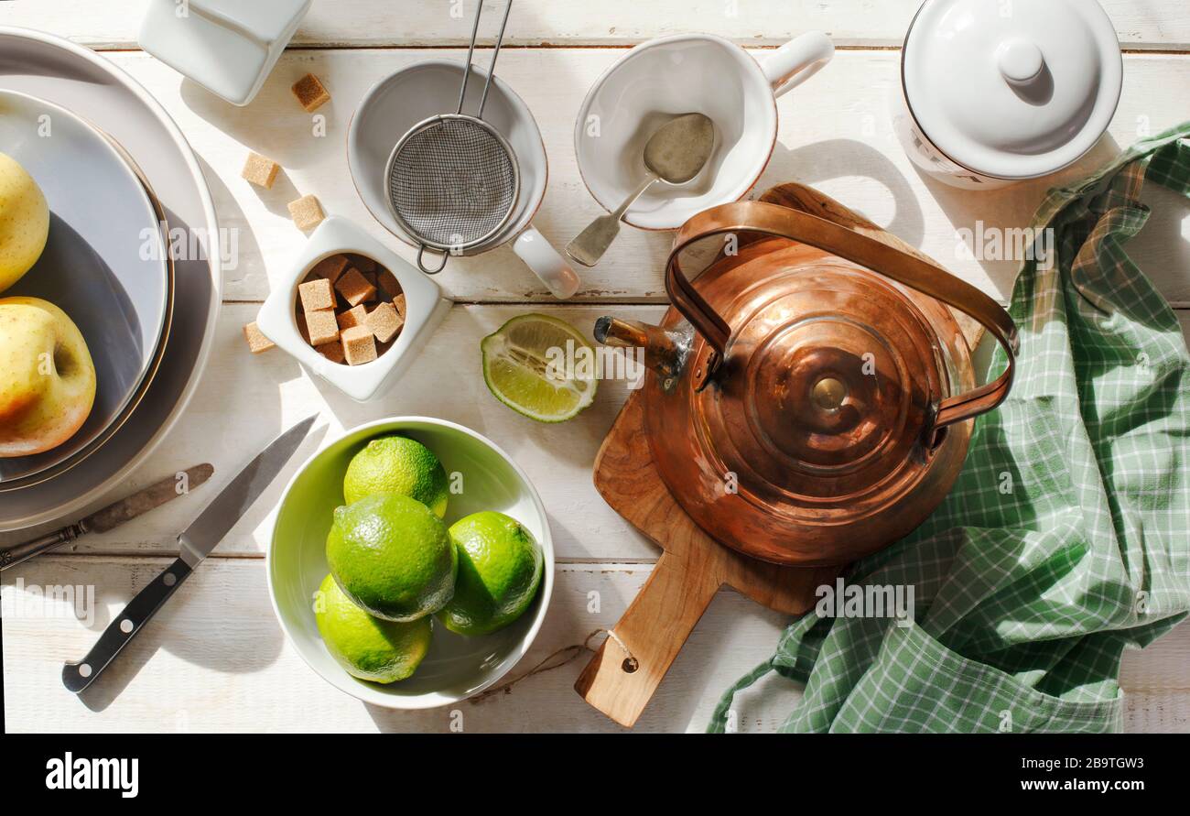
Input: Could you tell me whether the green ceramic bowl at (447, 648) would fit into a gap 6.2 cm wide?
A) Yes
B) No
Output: B
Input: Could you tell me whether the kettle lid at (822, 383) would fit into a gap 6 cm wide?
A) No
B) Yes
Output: A
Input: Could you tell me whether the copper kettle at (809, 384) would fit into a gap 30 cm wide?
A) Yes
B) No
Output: A
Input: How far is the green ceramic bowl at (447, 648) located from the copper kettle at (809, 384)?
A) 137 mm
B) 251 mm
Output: B
